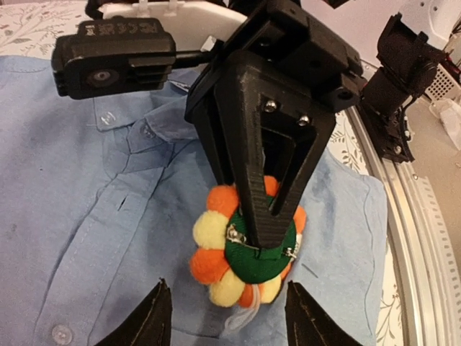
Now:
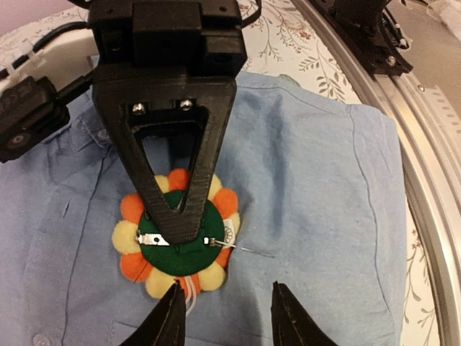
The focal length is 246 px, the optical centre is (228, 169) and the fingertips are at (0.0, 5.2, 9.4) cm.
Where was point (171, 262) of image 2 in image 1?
[248, 266]
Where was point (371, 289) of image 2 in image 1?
[360, 317]
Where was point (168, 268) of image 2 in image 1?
[242, 272]
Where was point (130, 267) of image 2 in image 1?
[205, 265]
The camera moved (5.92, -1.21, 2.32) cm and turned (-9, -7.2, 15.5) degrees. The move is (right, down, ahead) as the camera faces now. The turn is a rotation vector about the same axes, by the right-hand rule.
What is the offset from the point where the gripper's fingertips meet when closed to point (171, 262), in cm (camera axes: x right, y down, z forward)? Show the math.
In image 1: (248, 266)
Lens distortion: small
Corrected for the turn = (248, 266) rotated by (9, 7.2, -15.5) degrees = (297, 213)
Shift in x = 297 - 171 = 126 px
Pixels from centre = 297 - 228 = 69 px
Depth = (focal length * move right - pixels from centre * move ahead) / shift = (246 * 5.92 - 69 * 2.32) / 126 = (1456.32 - 160.08) / 126 = 1296.24 / 126 = 10.3 cm
Right of the camera ≈ -2.5 cm
Down from the camera ≈ 4.1 cm
Offset = (right, down, depth) - fingertips = (-2.5, 4.1, 10.3) - (0.0, 5.2, 9.4) = (-2.5, -1.1, 0.9) cm
Between the fingers? maybe
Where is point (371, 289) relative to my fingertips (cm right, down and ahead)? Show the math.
In image 1: (360, 317)
Lens distortion: too large to triangulate
Depth by eye ≈ 12.2 cm
Right of the camera ≈ 8.9 cm
Down from the camera ≈ 7.4 cm
Offset = (right, down, depth) - fingertips = (8.9, 7.4, 12.2) - (0.0, 5.2, 9.4) = (8.9, 2.2, 2.8) cm
Between the fingers? no
